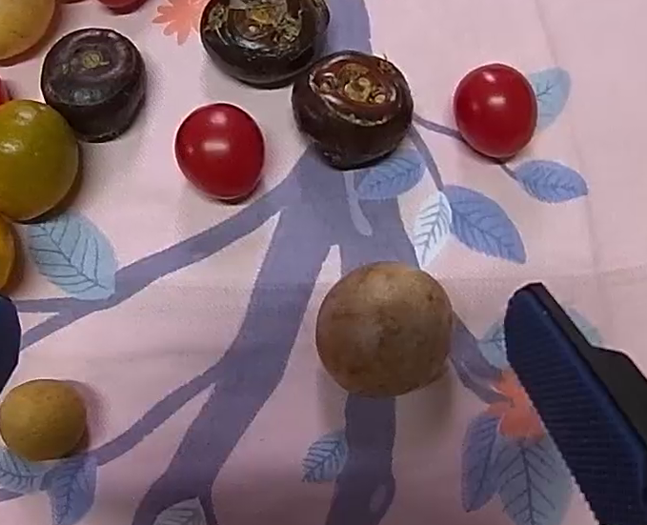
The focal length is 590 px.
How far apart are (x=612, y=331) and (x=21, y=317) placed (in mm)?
206

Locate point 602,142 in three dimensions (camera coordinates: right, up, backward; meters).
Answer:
(0.110, 0.041, -0.207)

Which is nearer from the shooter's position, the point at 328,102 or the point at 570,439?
the point at 570,439

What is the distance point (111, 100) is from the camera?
0.638ft

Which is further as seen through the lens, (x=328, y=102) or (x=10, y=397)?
(x=328, y=102)

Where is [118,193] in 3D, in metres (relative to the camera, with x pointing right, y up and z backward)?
(-0.075, 0.023, -0.204)

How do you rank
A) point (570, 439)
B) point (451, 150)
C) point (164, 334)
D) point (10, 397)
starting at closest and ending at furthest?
point (570, 439) < point (10, 397) < point (164, 334) < point (451, 150)

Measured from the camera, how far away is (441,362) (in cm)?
17.1

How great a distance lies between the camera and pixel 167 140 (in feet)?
0.69

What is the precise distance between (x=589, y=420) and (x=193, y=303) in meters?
0.14

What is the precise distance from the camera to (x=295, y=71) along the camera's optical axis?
0.681 feet

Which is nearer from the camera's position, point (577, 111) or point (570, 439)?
point (570, 439)

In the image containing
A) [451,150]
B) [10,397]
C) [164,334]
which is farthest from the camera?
[451,150]

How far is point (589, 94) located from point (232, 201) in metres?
0.15

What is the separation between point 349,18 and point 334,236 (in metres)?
0.09

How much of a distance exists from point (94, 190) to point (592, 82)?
0.20 m

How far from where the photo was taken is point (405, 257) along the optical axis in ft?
0.65

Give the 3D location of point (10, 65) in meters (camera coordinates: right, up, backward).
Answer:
(-0.136, 0.081, -0.218)

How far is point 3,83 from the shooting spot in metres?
0.20

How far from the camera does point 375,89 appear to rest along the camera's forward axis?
0.20 m

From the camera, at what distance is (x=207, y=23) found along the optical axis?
0.670 ft

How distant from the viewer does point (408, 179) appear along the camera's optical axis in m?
0.21

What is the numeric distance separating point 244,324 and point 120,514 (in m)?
0.08
